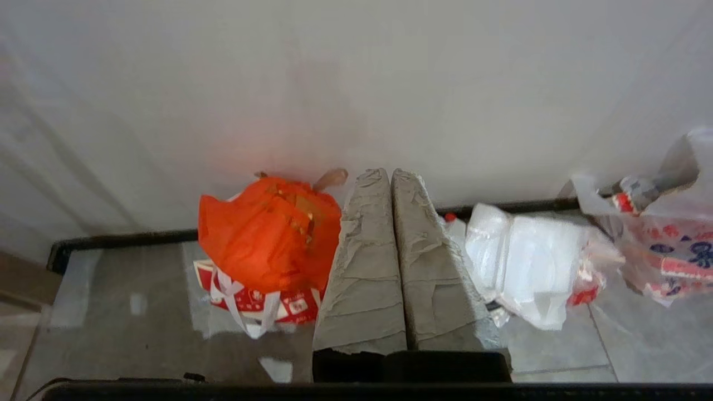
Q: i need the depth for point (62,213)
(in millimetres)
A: About 750mm.
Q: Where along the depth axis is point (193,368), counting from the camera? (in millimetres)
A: That's 745mm.
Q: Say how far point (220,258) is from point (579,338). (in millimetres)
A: roughly 740mm
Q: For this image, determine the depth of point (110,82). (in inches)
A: Maybe 18.8in.
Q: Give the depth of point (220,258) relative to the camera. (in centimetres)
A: The camera is 56.2cm from point (220,258).
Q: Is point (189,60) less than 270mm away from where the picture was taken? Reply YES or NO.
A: NO
